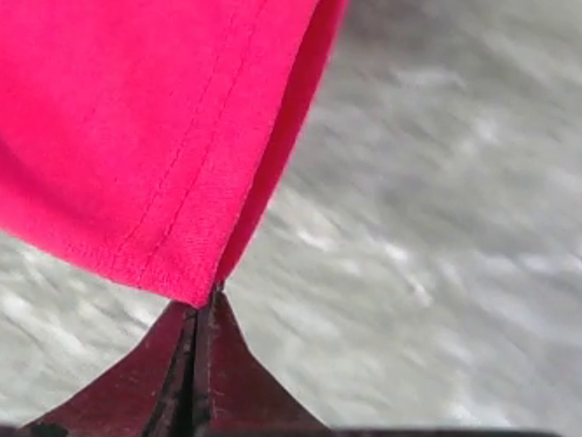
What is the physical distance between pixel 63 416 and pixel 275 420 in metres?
0.025

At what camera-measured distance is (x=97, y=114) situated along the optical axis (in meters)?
0.236

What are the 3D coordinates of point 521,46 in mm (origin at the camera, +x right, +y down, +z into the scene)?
(73, -55, 226)

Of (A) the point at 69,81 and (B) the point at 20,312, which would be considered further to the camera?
(B) the point at 20,312

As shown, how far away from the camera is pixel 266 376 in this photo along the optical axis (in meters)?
0.096

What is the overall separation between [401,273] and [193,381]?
0.592ft

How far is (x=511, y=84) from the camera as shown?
0.760 ft

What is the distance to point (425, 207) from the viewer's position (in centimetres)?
25.4

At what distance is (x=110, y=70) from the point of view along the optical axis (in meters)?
0.235

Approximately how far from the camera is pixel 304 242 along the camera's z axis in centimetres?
27.2

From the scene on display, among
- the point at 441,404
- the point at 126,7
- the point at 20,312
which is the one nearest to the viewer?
the point at 126,7

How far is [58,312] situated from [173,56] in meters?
0.150

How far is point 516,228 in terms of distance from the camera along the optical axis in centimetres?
24.9

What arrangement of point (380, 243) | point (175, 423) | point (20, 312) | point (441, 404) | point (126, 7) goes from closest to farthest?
point (175, 423) → point (126, 7) → point (380, 243) → point (441, 404) → point (20, 312)

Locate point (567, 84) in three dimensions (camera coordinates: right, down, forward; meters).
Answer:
(0.087, -0.043, 0.228)

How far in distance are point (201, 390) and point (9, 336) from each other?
0.913 ft

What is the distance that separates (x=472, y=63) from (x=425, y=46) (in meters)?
0.016

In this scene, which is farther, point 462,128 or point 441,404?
point 441,404

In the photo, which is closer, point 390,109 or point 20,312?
point 390,109

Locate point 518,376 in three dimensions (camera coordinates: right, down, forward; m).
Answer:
(0.086, 0.060, 0.271)

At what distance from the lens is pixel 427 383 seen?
28.2 cm

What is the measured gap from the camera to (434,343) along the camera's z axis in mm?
274

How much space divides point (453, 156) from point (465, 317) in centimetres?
6.4
